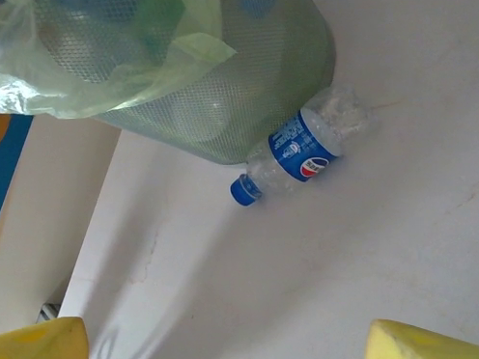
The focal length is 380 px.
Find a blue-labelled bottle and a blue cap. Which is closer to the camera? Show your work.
Blue-labelled bottle: at (318, 134), depth ≈ 32.7 cm
Blue cap: at (245, 192), depth ≈ 39.2 cm
Depths: 32.7 < 39.2
Closer to the camera: blue-labelled bottle
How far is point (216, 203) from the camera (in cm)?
46.5
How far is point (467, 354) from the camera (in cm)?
7.2
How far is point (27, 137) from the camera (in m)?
0.627
